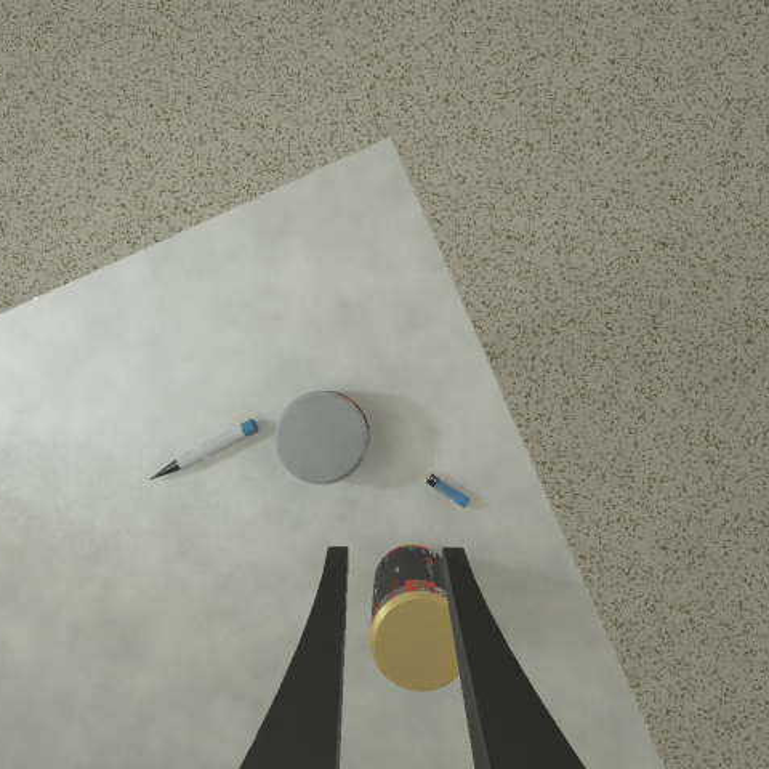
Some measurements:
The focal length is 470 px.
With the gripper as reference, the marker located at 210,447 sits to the left.
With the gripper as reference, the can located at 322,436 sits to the left.
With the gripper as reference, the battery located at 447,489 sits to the right.
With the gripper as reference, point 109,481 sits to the left.
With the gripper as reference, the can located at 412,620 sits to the right.
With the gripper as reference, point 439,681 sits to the right.
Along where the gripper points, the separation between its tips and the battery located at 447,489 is 9.9 inches.
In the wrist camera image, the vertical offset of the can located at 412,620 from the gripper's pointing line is 7.8 inches down.
